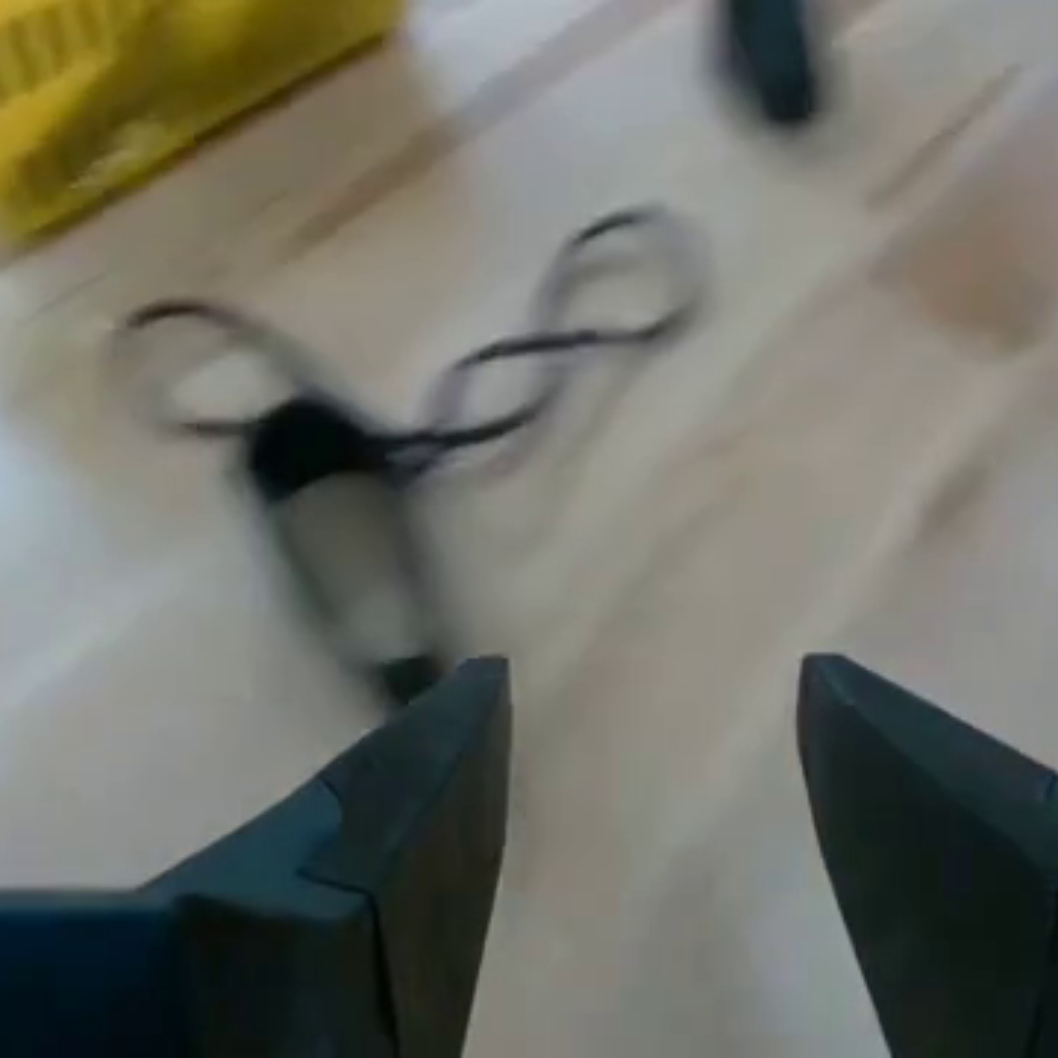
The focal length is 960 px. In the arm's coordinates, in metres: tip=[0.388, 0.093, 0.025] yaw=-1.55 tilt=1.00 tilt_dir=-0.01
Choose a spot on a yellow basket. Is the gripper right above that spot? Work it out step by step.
Yellow basket: at (27, 101)
Where the gripper would land: (641, 816)
Offset right in the picture ≈ -0.114 m
Offset up in the picture ≈ 0.122 m
Picture right, in the arm's axes = (cos(yaw), sin(yaw)) = (cos(-1.55), sin(-1.55)) = (0.021, -1.000)
Picture up, in the arm's axes = (-sin(yaw), cos(yaw)) = (1.000, 0.021)
Move = offset right · picture right + offset up · picture up = -0.114 · (0.021, -1.000) + 0.122 · (1.000, 0.021) = (0.120, 0.117) m
Goal = tip + move = (0.388, 0.093) + (0.120, 0.117) = (0.508, 0.210) m
Length of the move = √(0.120² + 0.117²) = 0.168 m
Lined up (within 0.02 m)? 0.168 ≥ 0.02, so no
